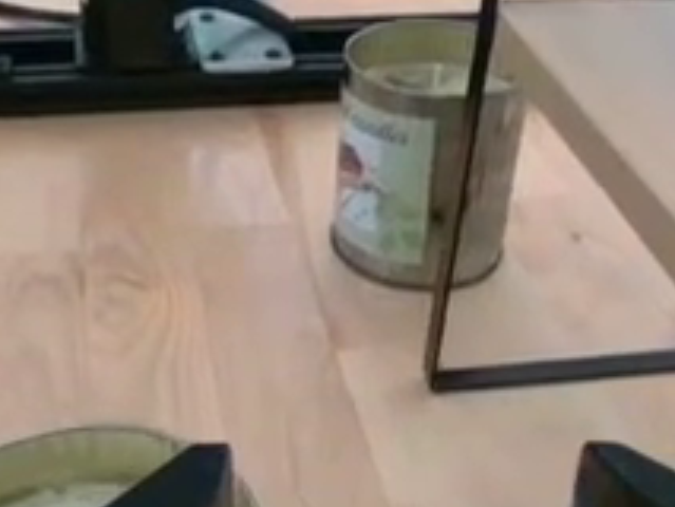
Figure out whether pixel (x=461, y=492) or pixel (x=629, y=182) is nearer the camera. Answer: pixel (x=629, y=182)
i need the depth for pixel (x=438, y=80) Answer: 44.4cm
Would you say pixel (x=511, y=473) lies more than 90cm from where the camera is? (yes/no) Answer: no
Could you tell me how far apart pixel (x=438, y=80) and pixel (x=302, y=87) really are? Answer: 14.3cm
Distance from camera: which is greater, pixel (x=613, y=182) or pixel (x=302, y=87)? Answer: pixel (x=302, y=87)
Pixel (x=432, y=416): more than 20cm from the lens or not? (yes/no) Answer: yes
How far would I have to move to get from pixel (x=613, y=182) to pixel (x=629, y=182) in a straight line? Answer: 0.7cm
